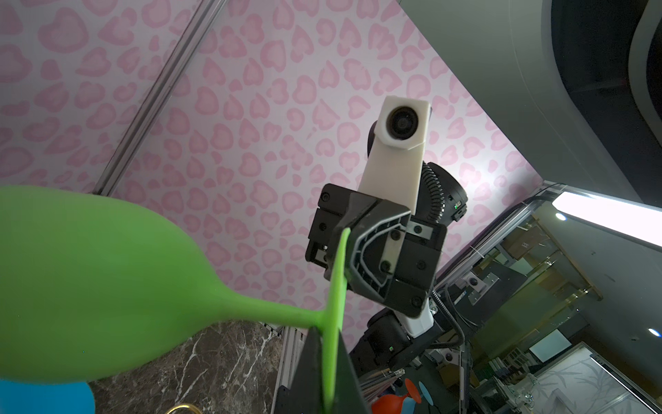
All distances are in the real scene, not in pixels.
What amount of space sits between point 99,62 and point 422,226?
0.662 m

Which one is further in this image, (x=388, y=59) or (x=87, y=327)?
(x=388, y=59)

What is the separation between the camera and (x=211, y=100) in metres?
0.666

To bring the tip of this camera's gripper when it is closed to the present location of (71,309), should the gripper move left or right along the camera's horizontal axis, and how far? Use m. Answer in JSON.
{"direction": "left", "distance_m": 0.091}

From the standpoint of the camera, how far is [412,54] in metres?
0.646

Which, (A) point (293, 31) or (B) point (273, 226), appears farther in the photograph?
(B) point (273, 226)

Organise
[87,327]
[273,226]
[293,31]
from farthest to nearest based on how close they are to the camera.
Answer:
1. [273,226]
2. [293,31]
3. [87,327]

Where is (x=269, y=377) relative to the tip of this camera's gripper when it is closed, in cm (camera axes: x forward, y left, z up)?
(57.1, 14.9, -40.8)

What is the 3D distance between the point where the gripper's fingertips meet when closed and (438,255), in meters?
0.113

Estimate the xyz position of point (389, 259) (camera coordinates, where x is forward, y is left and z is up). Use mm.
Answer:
(162, -47, -34)

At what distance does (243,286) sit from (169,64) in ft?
2.205

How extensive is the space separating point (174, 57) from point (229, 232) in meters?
0.485

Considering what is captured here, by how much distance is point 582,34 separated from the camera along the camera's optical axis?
5.606 feet

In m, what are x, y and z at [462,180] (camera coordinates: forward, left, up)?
(0.739, -0.449, 0.078)

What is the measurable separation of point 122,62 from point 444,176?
676 millimetres

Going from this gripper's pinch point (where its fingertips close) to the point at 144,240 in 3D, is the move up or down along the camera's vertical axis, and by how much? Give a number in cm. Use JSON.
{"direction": "up", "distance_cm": 3.7}

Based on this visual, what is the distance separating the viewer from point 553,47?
5.635 feet

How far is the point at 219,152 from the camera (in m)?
0.710

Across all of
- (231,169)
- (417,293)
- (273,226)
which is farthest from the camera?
(273,226)

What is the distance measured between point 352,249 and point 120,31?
0.644 m

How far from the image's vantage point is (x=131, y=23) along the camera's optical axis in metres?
0.467

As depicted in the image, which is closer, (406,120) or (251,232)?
(406,120)

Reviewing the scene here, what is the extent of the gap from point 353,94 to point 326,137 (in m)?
0.135

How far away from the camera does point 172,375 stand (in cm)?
50.3

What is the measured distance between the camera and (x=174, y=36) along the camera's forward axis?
57.3 cm

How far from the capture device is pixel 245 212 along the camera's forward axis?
76.8 cm

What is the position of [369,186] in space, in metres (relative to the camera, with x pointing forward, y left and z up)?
(0.187, -0.038, 0.015)
